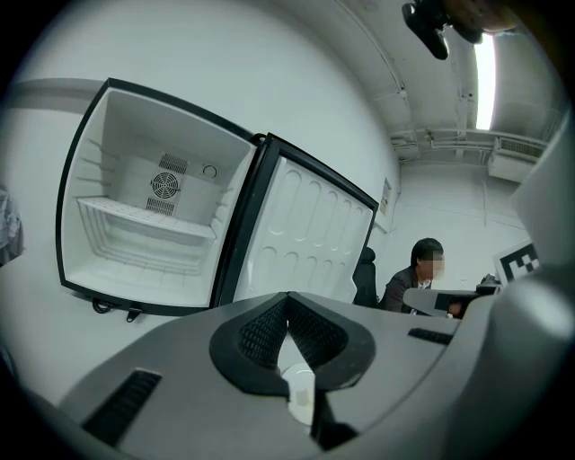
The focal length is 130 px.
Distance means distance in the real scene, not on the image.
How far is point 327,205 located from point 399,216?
9.390ft

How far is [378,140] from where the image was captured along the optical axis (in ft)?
4.909

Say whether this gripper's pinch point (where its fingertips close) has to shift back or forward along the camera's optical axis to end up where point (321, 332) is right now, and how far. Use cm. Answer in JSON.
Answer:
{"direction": "back", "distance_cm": 4.1}

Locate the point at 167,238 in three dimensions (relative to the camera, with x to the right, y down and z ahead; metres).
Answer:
(-0.393, 0.035, 0.370)

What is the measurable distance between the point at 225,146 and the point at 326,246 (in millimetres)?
368

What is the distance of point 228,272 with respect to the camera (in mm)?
256

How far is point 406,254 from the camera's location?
196.9cm

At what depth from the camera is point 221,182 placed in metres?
0.433

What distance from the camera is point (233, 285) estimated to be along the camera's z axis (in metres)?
0.264

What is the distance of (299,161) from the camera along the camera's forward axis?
28.1 centimetres

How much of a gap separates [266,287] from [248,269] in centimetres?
9.0

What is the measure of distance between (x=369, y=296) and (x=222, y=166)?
1454 mm

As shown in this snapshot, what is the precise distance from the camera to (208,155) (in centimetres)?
36.7

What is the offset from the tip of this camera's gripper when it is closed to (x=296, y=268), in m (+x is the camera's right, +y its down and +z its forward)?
(0.018, 0.047, 0.220)

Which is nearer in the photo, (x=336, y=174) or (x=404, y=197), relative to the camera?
(x=336, y=174)

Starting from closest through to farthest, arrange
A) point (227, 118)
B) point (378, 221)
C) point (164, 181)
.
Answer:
1. point (164, 181)
2. point (227, 118)
3. point (378, 221)

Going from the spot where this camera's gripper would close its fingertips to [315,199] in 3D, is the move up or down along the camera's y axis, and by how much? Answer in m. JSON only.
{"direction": "up", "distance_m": 0.124}

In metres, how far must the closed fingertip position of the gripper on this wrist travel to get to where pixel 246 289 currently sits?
0.156

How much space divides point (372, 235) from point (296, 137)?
6.268 ft

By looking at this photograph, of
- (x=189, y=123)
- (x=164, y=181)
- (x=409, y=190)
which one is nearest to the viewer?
(x=189, y=123)

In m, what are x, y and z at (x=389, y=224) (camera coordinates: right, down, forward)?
(2.026, -0.076, 2.271)

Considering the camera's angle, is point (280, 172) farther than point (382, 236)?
No

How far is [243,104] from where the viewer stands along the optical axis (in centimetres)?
56.4

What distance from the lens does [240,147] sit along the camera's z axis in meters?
0.279

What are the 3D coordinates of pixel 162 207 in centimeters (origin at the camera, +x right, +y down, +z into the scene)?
(-39.2, -6.4, 34.3)

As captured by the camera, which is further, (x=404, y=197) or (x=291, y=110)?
(x=404, y=197)

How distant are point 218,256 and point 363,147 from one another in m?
1.714
